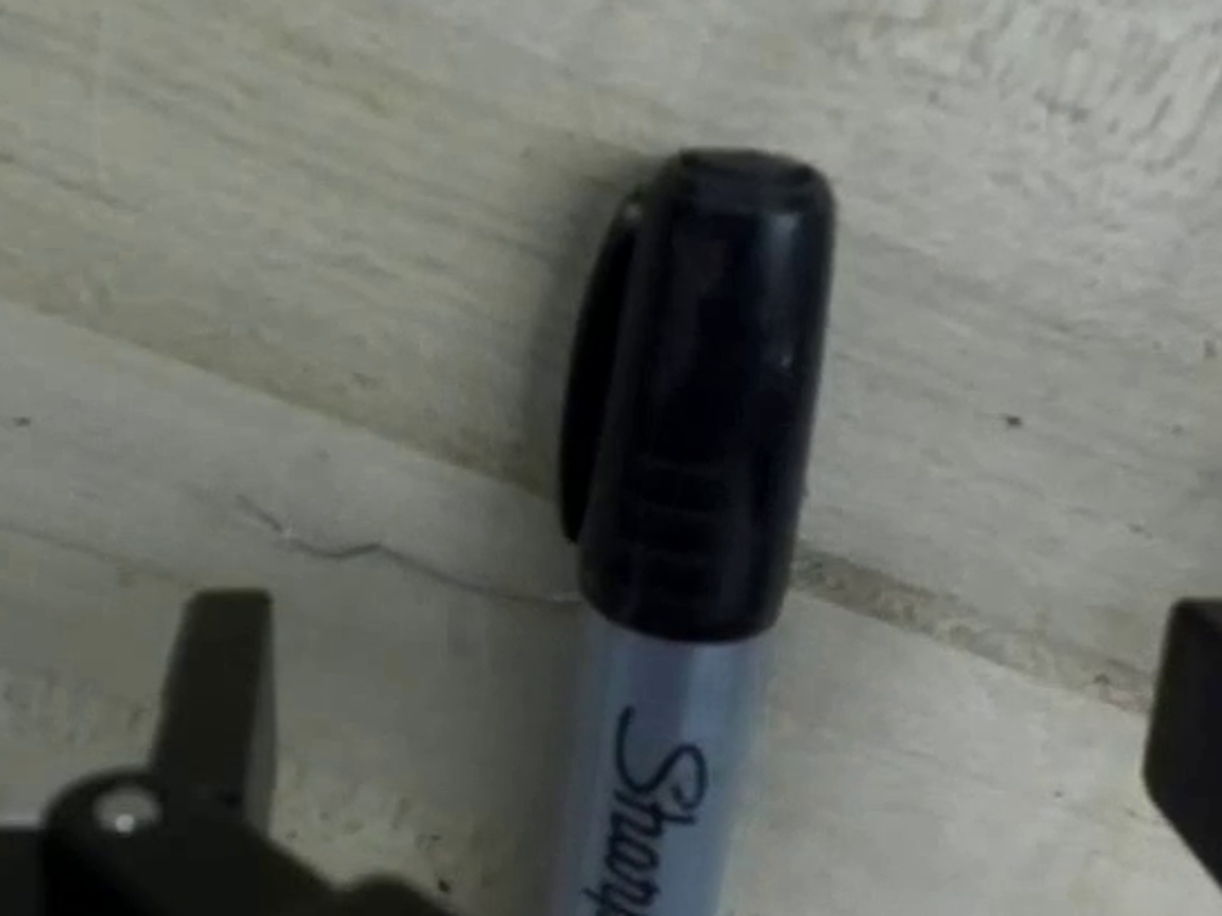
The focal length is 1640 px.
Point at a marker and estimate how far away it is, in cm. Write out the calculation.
Location: (704, 304)
Edges: (579, 570), (782, 597)
Size in pixels = √((782 - 579)² + (597 - 570)²) = 205 px
Actual size ≈ 2.2 cm
Distance from the camera = focal length × actual size / size in pixels = 1640 × 2.2 / 205 = 17.6 cm
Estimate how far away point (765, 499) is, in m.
0.171
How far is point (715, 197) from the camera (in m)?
0.161
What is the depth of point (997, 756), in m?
0.208
